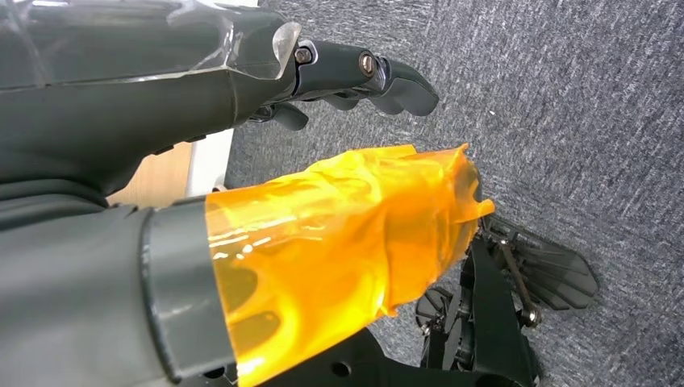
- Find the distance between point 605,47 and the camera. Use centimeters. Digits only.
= 31.9
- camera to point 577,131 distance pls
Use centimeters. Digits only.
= 34.0
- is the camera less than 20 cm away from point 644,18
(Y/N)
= N
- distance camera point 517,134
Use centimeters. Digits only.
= 37.7
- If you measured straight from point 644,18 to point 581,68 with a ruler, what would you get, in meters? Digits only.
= 0.056
